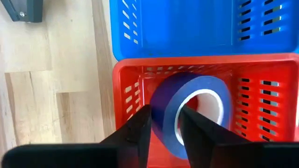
The blue tape roll at (x=172, y=108) is located 1.7 cm from the end effector's fingertips.
